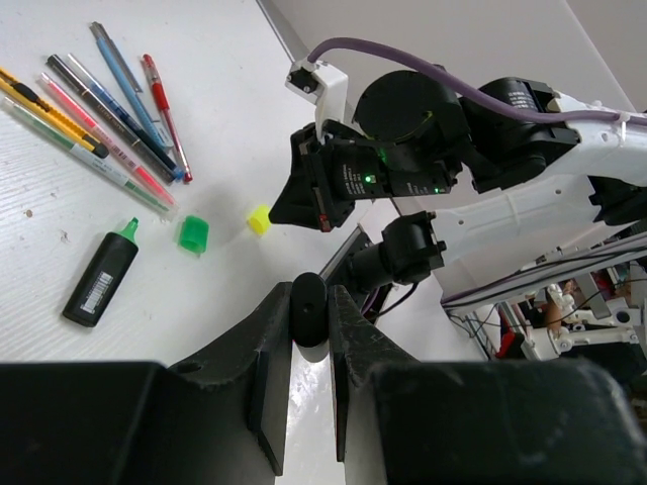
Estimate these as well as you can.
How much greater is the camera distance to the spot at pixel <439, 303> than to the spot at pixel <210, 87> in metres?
The spot at pixel <439, 303> is farther by 0.368 metres.
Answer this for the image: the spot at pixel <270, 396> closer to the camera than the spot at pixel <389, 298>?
yes
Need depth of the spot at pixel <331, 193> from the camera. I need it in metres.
Estimated at 0.373 metres.
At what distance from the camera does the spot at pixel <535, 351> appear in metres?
Somewhere near 1.374 metres.
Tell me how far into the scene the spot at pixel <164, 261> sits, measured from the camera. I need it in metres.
Close to 0.360 metres.
